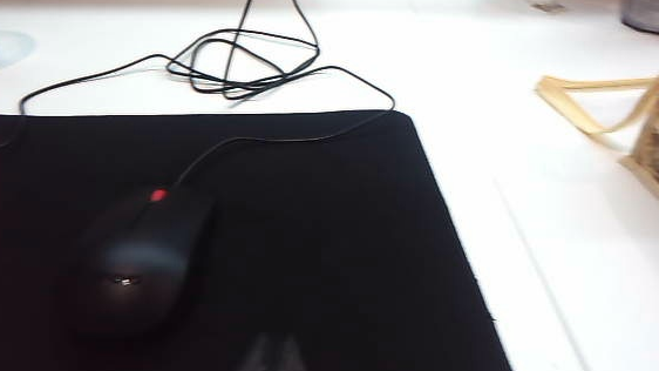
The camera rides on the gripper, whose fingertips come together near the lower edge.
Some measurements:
Operator: What is the current distance between the fingertips and the bag strap at (576, 108)? Use a full sentence.
Robot: Measured at the fingertips, my distance to the bag strap at (576, 108) is 40.5 centimeters.
